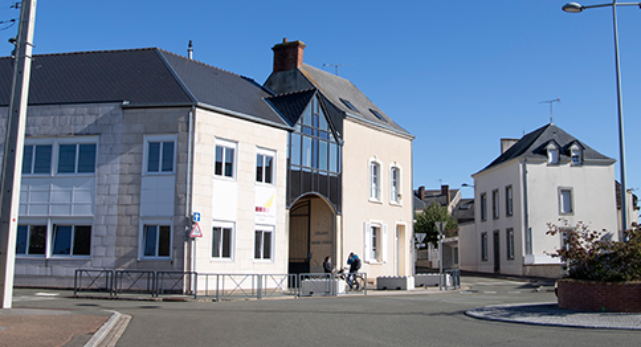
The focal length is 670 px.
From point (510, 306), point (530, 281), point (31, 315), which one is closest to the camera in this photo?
point (31, 315)

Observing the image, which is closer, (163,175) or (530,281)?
(163,175)

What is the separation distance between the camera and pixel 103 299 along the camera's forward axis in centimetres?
2122

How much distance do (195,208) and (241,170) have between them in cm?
281

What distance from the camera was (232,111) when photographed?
86.4 ft

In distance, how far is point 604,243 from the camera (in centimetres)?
1445

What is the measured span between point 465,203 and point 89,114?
181 ft

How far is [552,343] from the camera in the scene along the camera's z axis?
10.0m

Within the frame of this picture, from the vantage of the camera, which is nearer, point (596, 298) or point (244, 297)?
point (596, 298)

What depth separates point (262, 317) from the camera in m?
15.0

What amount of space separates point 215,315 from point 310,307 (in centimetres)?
299

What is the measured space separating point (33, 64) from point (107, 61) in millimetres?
3700

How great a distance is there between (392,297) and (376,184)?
1201 centimetres

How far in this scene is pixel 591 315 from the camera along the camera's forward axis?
13396mm

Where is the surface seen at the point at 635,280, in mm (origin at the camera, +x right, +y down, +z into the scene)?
(6518, 2209, 13630)

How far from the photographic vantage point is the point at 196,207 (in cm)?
2480

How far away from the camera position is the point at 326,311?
16.3 m

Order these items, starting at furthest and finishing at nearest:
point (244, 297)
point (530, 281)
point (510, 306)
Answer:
1. point (530, 281)
2. point (244, 297)
3. point (510, 306)

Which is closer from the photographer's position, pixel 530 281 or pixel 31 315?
pixel 31 315

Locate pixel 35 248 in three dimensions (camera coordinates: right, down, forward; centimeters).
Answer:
(-1080, 283, 2583)

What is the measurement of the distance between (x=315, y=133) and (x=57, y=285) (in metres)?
12.4

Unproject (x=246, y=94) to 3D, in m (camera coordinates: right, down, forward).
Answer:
(-3.26, -3.51, 29.79)

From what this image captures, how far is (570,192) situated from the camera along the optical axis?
136ft
